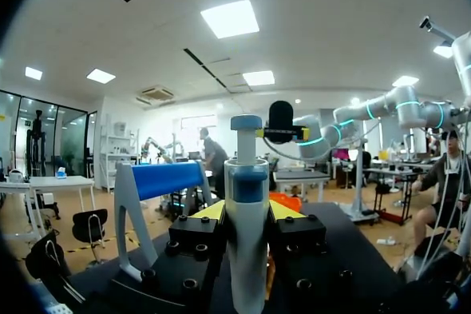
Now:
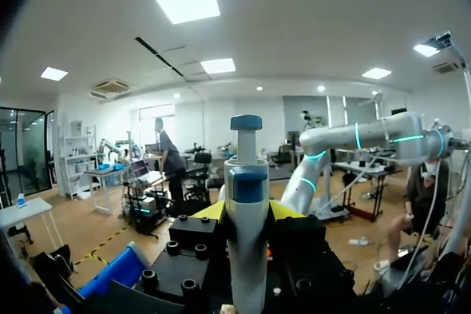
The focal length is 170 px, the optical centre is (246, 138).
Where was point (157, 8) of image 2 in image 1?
[204, 23]
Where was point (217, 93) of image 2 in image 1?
[258, 106]
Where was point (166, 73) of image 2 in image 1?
[210, 83]
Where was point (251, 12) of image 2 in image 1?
[285, 27]
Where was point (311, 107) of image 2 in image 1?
hidden
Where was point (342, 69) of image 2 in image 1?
[373, 78]
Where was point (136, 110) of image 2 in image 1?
[179, 119]
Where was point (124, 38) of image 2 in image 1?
[173, 49]
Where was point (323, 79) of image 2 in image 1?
[357, 90]
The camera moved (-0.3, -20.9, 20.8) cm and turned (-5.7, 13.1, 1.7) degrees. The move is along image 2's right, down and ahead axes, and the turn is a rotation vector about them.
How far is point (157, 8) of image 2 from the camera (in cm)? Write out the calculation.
In image 1: (204, 23)
Lens distortion: too large to triangulate
Depth ≈ 120.4 cm
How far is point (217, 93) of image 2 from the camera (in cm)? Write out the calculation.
In image 1: (258, 106)
Lens distortion: small
Without the rotation = (258, 106) rotated by (5.7, -13.1, -1.7) degrees = (217, 88)
Disparity in y = 88 - 93 = -5 px, too small to triangulate
Depth ≈ 487.4 cm
